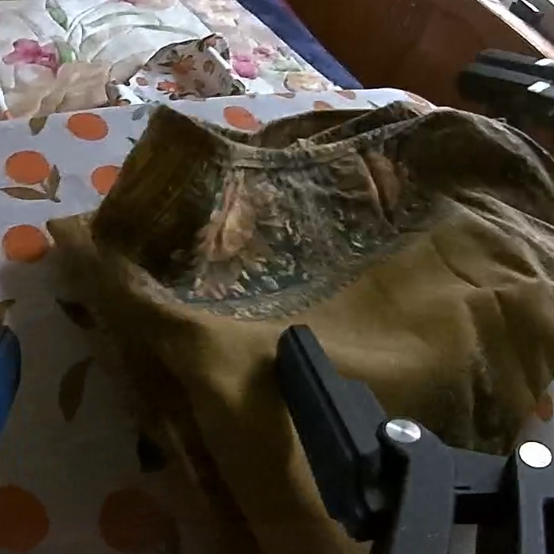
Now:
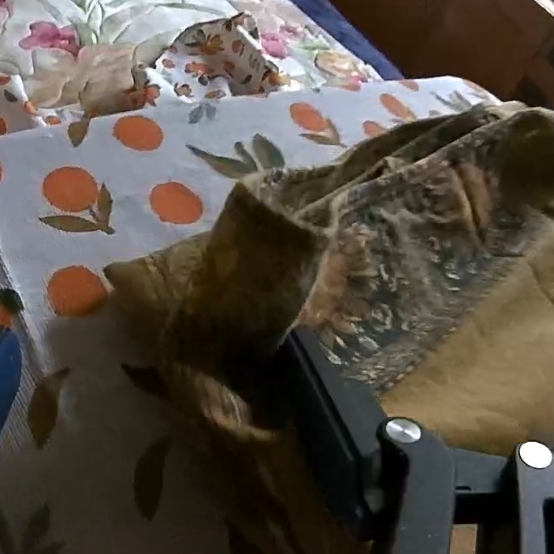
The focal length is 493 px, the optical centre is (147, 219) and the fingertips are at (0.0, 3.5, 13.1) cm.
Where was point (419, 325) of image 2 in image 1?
[318, 277]
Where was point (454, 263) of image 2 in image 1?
[359, 234]
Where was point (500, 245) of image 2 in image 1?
[408, 224]
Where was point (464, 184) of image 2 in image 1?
[371, 169]
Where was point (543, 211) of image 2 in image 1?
[455, 198]
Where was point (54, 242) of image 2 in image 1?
[11, 207]
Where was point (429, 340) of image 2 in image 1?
[326, 288]
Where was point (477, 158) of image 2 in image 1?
[385, 149]
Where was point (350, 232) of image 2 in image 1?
[259, 188]
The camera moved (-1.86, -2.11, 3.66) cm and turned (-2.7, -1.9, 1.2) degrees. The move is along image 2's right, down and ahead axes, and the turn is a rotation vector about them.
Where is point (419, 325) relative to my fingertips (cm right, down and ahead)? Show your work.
In image 1: (318, 277)
Lens distortion: too large to triangulate
Estimated depth ≈ 13.9 cm
Right of the camera ≈ 8.8 cm
Down from the camera ≈ 3.4 cm
From the fingertips = (right, down, depth) − fingertips = (8.8, 3.4, 13.9) − (0.0, 3.5, 13.1) = (8.8, -0.1, 0.8) cm
Between the fingers? no
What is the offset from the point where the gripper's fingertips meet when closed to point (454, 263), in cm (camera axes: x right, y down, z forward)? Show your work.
In image 1: (359, 234)
Lens distortion: too large to triangulate
Estimated depth ≈ 15.4 cm
Right of the camera ≈ 11.2 cm
Down from the camera ≈ 1.6 cm
From the fingertips = (right, down, depth) − fingertips = (11.2, 1.6, 15.4) − (0.0, 3.5, 13.1) = (11.2, -1.9, 2.3) cm
Between the fingers? no
